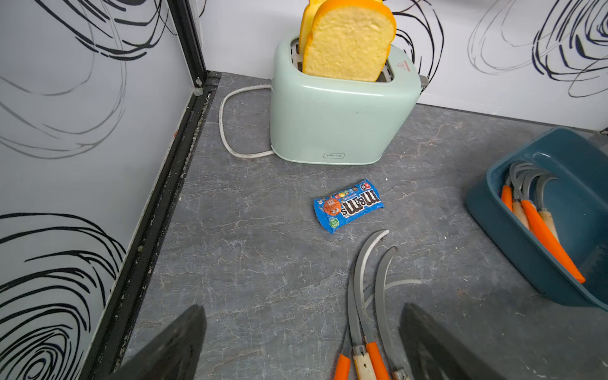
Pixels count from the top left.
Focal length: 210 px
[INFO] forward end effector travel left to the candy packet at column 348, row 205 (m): 0.260
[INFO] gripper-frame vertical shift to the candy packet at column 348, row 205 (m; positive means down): 0.100
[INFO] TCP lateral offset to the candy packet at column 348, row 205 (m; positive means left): -0.081
